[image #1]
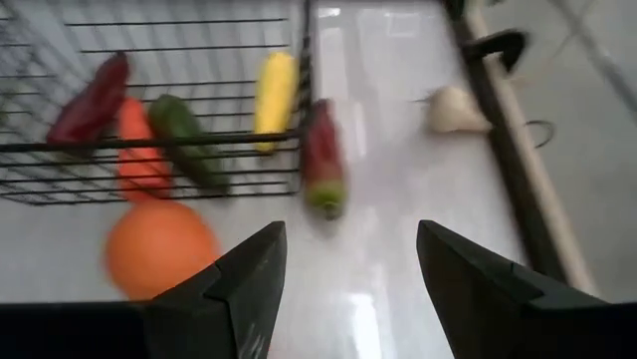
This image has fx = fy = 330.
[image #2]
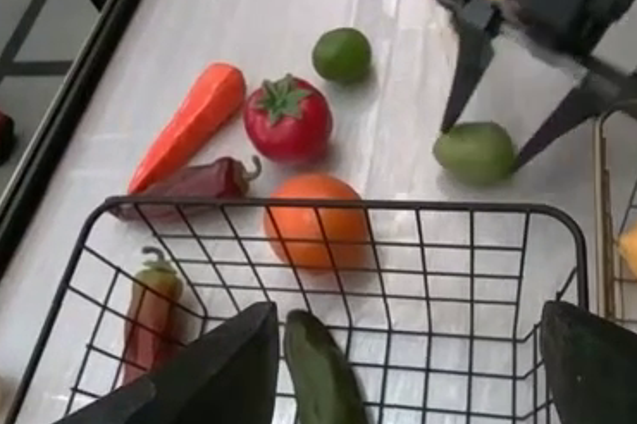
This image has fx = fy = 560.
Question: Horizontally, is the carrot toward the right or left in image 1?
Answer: left

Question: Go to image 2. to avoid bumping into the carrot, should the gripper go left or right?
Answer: right

